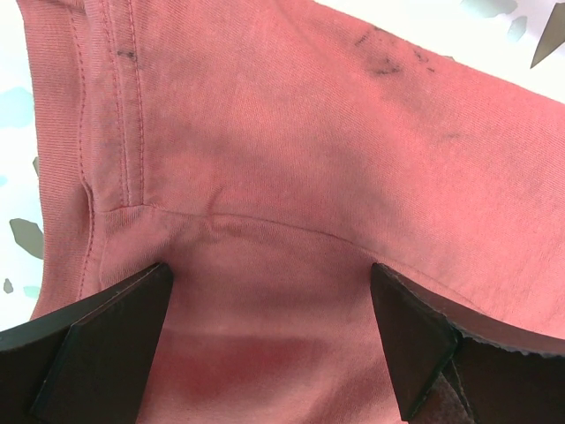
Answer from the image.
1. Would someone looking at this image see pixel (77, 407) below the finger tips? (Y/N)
Y
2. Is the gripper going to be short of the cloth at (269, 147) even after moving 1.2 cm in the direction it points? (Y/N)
Y
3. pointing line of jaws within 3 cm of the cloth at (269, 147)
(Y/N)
N
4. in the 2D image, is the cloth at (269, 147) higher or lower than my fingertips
higher
